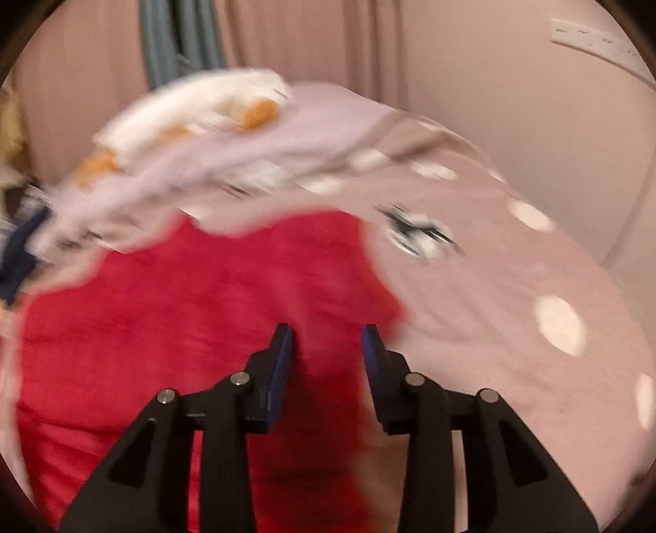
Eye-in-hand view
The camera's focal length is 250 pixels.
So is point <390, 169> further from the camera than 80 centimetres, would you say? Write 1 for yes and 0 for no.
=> 0
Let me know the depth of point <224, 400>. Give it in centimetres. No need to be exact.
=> 7
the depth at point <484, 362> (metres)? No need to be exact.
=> 0.15
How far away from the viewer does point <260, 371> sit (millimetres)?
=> 83
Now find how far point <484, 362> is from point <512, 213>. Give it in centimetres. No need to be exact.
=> 23
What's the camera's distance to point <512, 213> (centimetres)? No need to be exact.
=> 27
